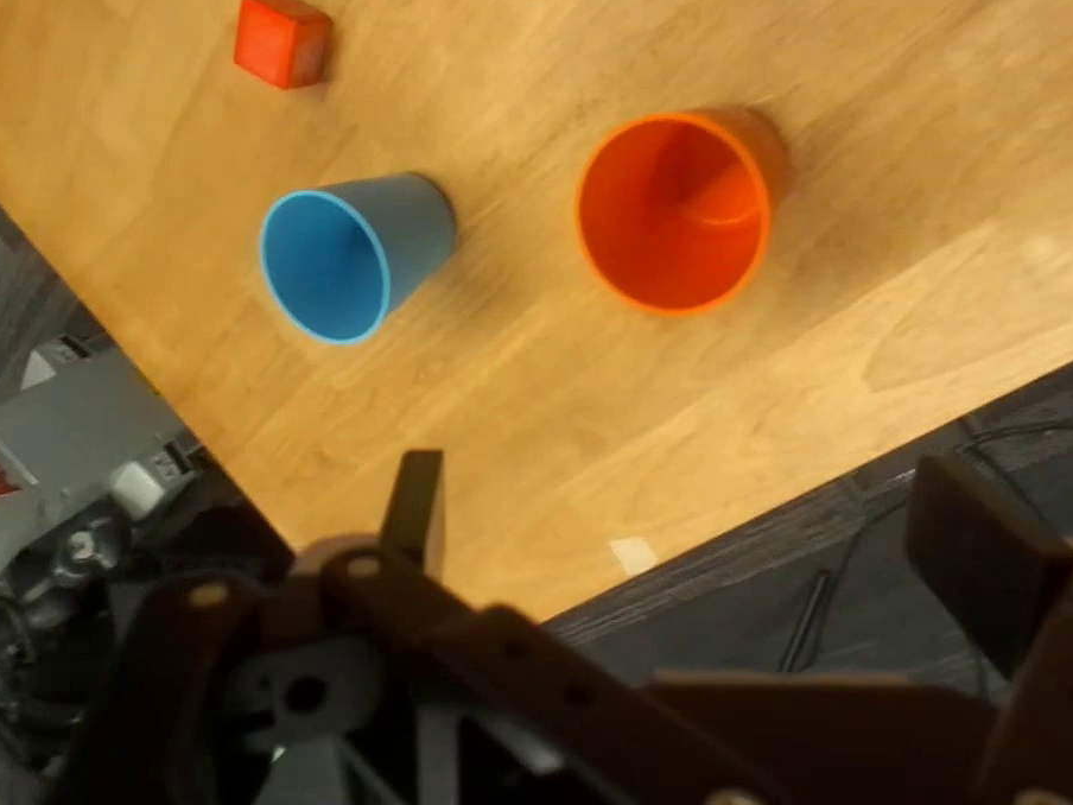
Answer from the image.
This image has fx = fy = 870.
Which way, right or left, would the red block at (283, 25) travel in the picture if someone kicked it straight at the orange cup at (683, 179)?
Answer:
right
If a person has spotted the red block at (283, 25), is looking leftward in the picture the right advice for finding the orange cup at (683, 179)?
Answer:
no
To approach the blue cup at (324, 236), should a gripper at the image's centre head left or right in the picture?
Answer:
left
